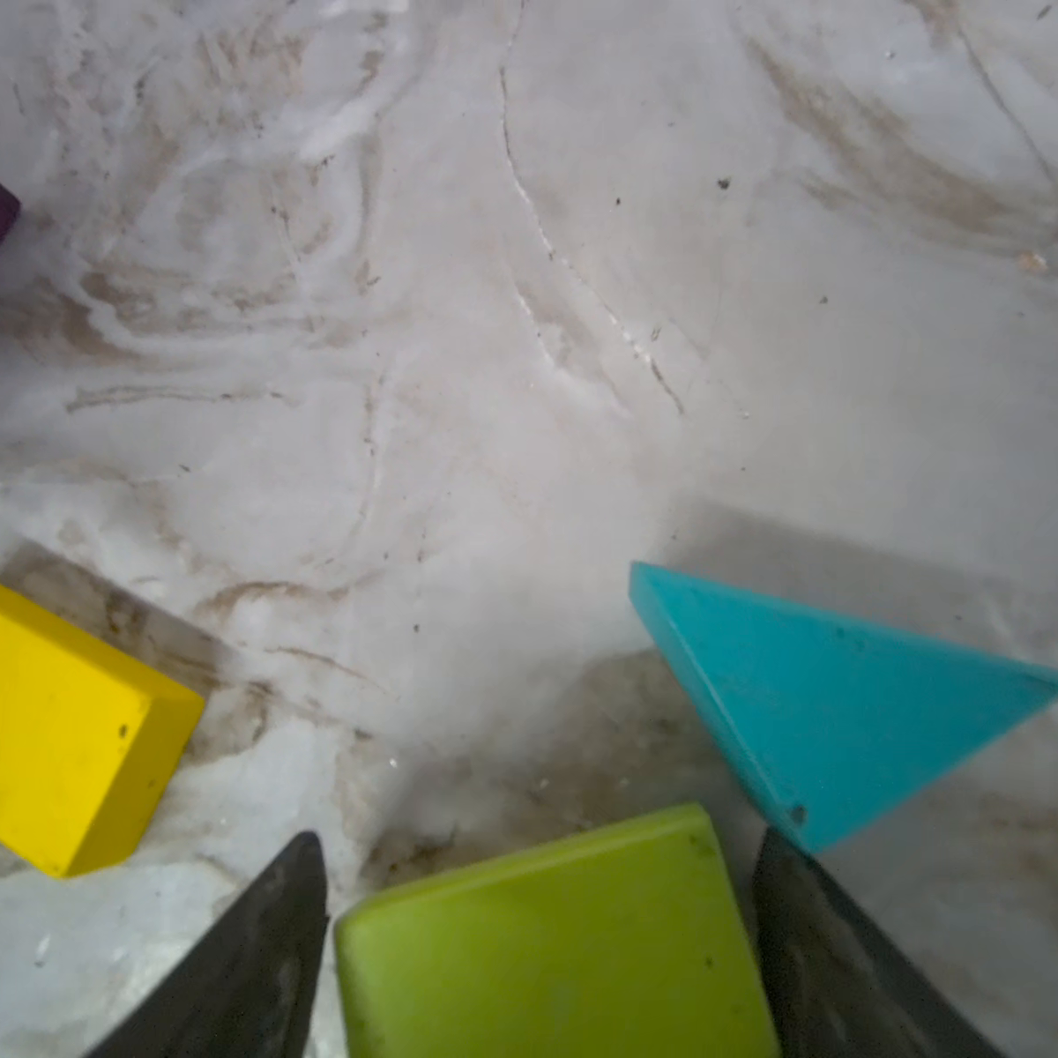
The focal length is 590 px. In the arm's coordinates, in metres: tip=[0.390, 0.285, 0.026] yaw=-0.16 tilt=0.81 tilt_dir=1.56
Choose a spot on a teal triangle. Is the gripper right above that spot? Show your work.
Teal triangle: at (827, 694)
Spot straight below the gripper: (545, 863)
Error right in the picture ≈ 0.040 m
Error up in the picture ≈ 0.023 m
Picture right, in the arm's axes = (cos(yaw), sin(yaw)) = (cos(-0.16), sin(-0.16)) = (0.987, -0.159)
Picture up, in the arm's axes = (-sin(yaw), cos(yaw)) = (0.159, 0.987)
Move = error right · picture right + error up · picture up = 0.040 · (0.987, -0.159) + 0.023 · (0.159, 0.987) = (0.043, 0.016) m
Target = tip + move = (0.390, 0.285) + (0.043, 0.016) = (0.433, 0.301) m
Distance to move = √(0.043² + 0.016²) = 0.046 m
Lined up (within 0.02 m)? 0.046 ≥ 0.02, so no
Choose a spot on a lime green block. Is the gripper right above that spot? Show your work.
Lime green block: at (552, 943)
Spot straight below the gripper: (545, 863)
Error right in the picture ≈ 0.002 m
Error up in the picture ≈ -0.008 m
Picture right, in the arm's axes = (cos(yaw), sin(yaw)) = (cos(-0.16), sin(-0.16)) = (0.987, -0.159)
Picture up, in the arm's axes = (-sin(yaw), cos(yaw)) = (0.159, 0.987)
Move = error right · picture right + error up · picture up = 0.002 · (0.987, -0.159) + (-0.008) · (0.159, 0.987) = (0.001, -0.008) m
Target = tip + move = (0.390, 0.285) + (0.001, -0.008) = (0.391, 0.277) m
Distance to move = √(0.001² + (-0.008)²) = 0.008 m
Lined up (within 0.02 m)? 0.008 < 0.02, so yes
